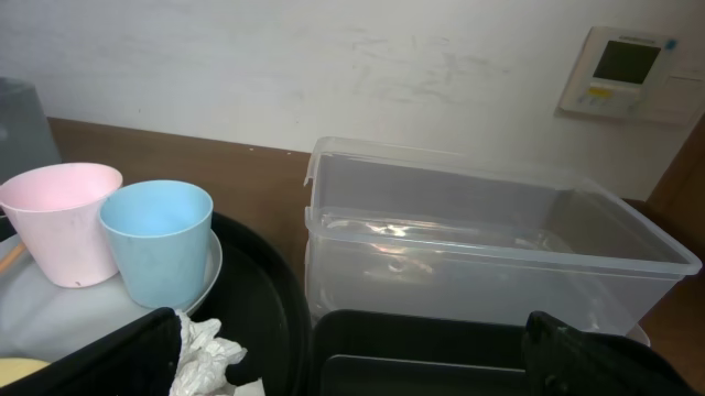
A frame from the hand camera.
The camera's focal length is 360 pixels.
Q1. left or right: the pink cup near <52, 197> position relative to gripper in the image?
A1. left

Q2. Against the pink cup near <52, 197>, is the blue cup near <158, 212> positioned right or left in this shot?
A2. right

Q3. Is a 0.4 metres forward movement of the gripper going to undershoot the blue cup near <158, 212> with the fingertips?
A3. no

